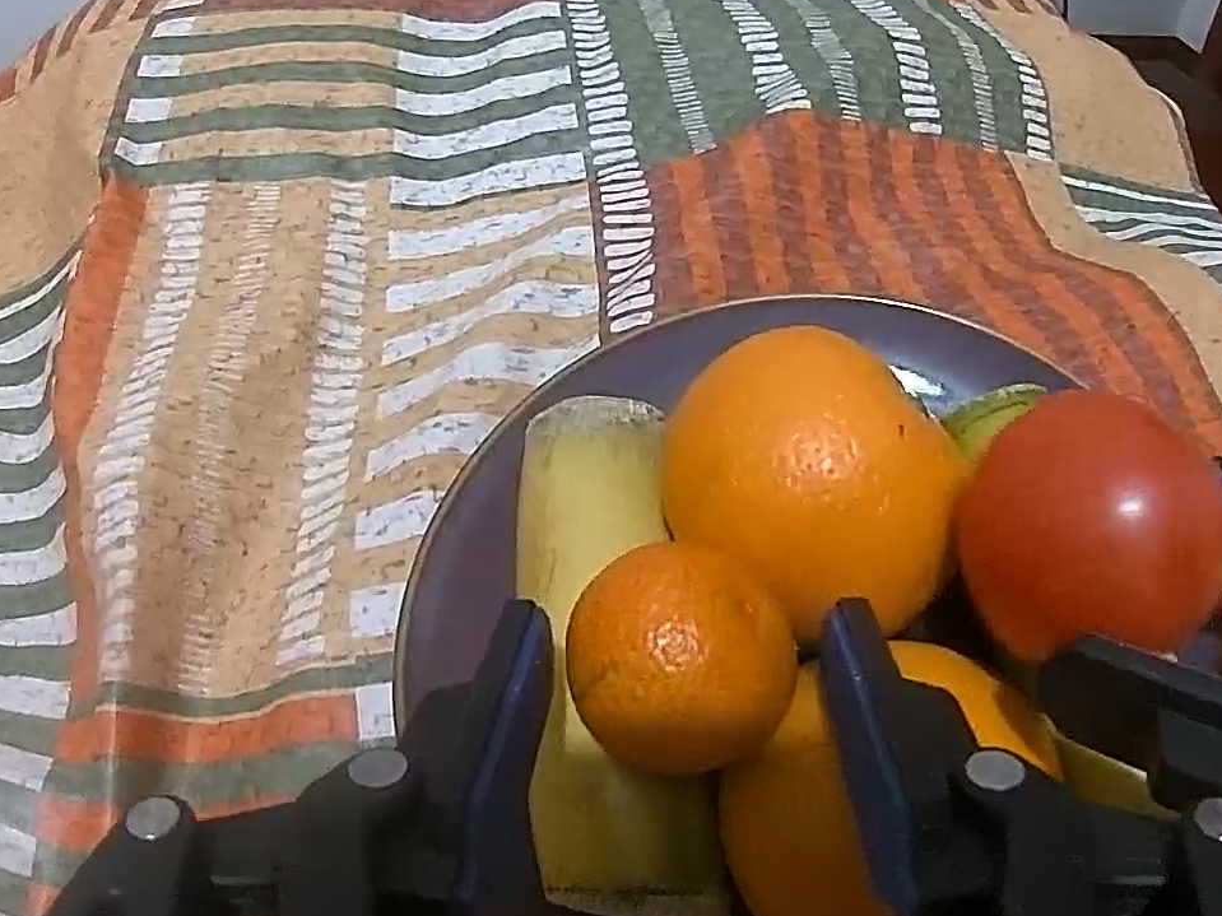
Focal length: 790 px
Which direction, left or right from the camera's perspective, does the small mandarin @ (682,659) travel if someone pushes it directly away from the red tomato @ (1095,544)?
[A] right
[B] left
B
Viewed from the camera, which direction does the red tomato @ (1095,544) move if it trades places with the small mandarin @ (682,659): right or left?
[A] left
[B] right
A
